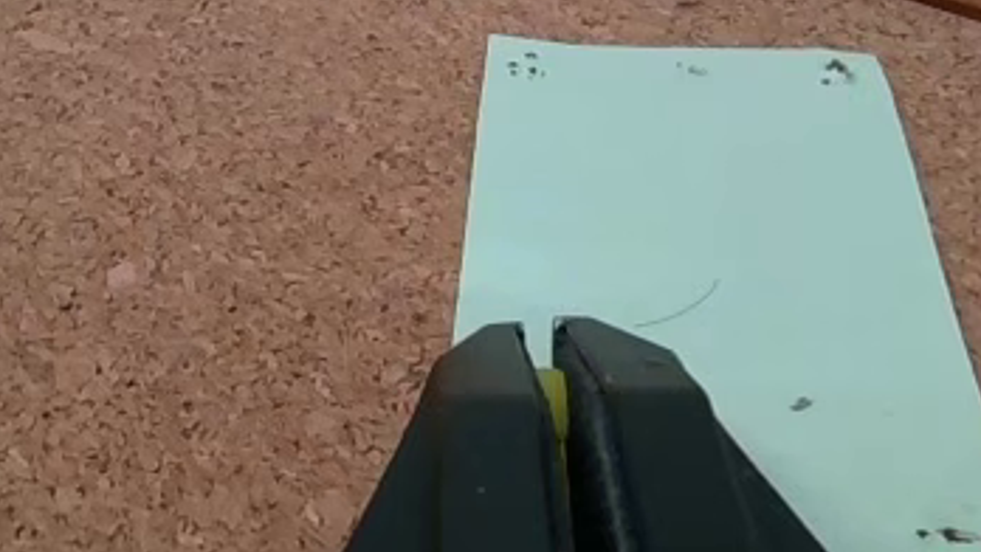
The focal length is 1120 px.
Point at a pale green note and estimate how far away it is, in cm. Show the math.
Location: (714, 201)
Opposite edges: (458, 303), (957, 325)
Span in the image = sqrt((957 - 458)**2 + (325 - 303)**2) = 499 px
True span ~ 5.3 cm
Depth = focal length * true span / span in the image = 1120 * 5.3 / 499 = 11.9 cm
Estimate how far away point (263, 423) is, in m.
0.110
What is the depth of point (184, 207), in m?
0.131
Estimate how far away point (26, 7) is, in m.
0.159
